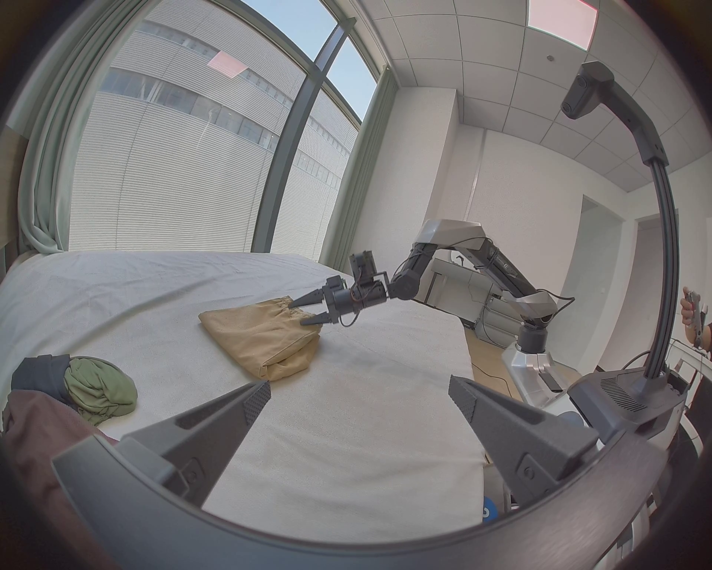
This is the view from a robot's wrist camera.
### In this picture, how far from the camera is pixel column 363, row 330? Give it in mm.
628 millimeters

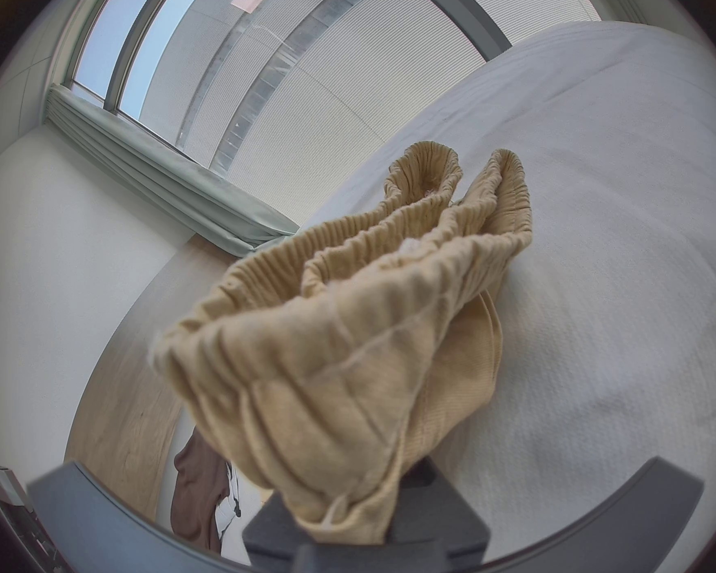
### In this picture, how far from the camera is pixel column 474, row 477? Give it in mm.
65 millimeters

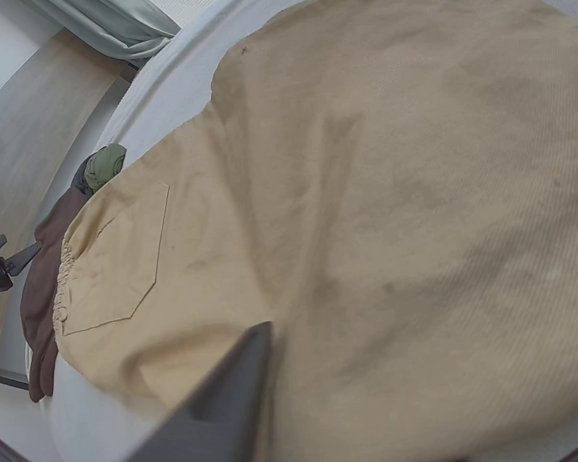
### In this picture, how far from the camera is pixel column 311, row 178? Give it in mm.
121 millimeters

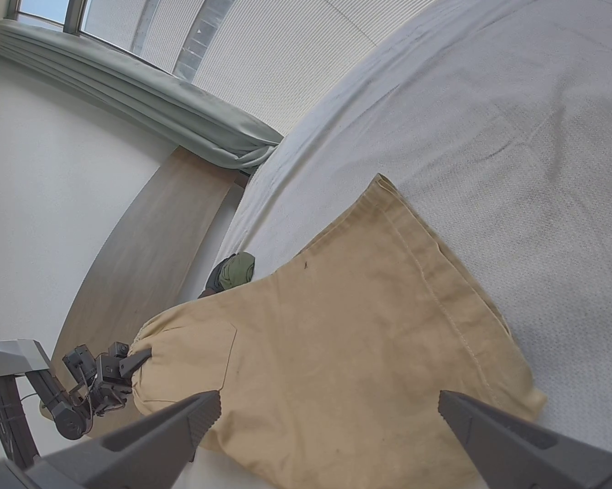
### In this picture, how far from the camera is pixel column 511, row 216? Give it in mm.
121 millimeters

